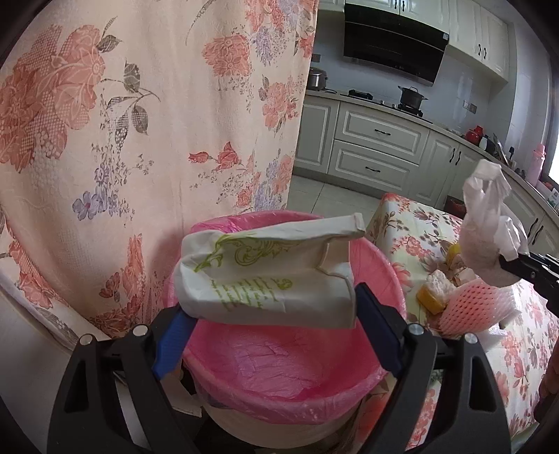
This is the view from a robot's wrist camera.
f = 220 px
The camera sees point (419,312) at a depth of 25.0 centimetres.
The camera sees point (359,224) at a depth of 9.6 centimetres.
The camera sees point (334,195) at a depth of 169.3 centimetres.
